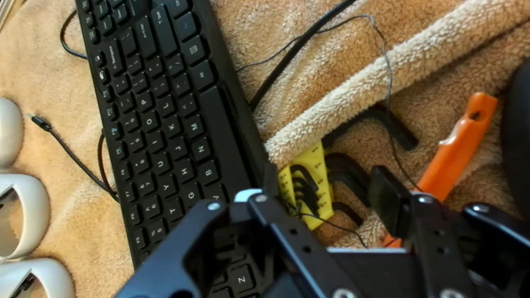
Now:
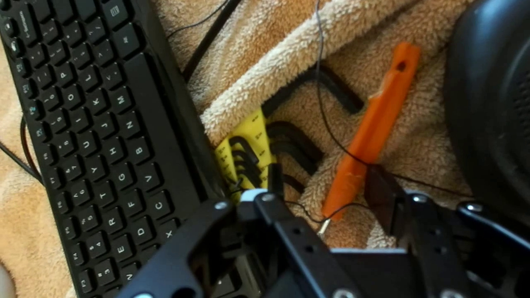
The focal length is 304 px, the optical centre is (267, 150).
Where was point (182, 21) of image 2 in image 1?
[249, 59]
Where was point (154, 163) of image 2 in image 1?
[221, 184]
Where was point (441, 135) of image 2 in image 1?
[498, 175]
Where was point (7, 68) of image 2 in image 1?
[87, 91]
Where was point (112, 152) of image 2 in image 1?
[184, 172]
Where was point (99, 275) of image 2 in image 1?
hidden
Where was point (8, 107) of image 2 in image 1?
[86, 125]
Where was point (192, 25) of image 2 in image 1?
[258, 62]
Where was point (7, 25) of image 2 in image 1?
[97, 57]
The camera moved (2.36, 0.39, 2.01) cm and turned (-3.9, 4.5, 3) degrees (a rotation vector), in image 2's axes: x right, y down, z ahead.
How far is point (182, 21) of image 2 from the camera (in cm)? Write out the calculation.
Match in image 1: (249, 59)
Lens distortion: small
Corrected for the turn = (249, 59) rotated by (3.9, -4.5, -3) degrees = (219, 37)
Disparity in x = 219 - 182 = 37 px
Pixels from centre = 219 - 267 = -48 px
Depth = (focal length * move right - pixels from centre * move ahead) / disparity = (304 * 2.36 - (-48) * 2.01) / 37 = (717.44 - (-96.48)) / 37 = 813.92 / 37 = 22.0 cm
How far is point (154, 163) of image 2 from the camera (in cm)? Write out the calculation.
Match in image 1: (221, 184)
Lens distortion: small
Corrected for the turn = (221, 184) rotated by (3.9, -4.5, -3) degrees = (198, 167)
Disparity in x = 198 - 154 = 44 px
Pixels from centre = 198 - 267 = -69 px
Depth = (focal length * move right - pixels from centre * move ahead) / disparity = (304 * 2.36 - (-69) * 2.01) / 44 = (717.44 - (-138.69)) / 44 = 856.13 / 44 = 19.5 cm
